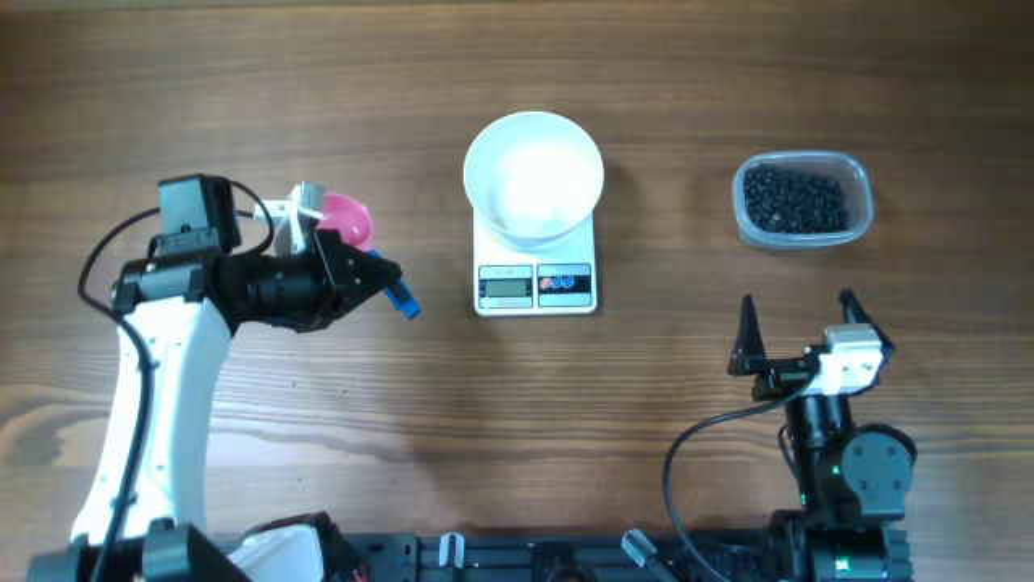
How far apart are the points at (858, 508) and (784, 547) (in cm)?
10.4
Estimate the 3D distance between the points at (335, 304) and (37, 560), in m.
0.34
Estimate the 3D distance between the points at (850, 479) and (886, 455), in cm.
3.7
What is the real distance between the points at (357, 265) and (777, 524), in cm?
48.3
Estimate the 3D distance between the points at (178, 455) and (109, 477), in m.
0.04
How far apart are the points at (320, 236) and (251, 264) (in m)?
0.06
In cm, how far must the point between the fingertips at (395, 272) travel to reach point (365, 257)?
3.9
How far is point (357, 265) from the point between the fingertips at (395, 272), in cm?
3.9
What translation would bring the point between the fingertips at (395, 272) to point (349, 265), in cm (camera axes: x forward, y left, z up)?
-2.1, 4.2, 0.6
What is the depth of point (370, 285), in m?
0.72
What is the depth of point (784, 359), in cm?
68.4
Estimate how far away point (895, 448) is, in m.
0.59
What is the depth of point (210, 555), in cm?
42.0
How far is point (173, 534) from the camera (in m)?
0.40
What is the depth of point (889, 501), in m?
0.57
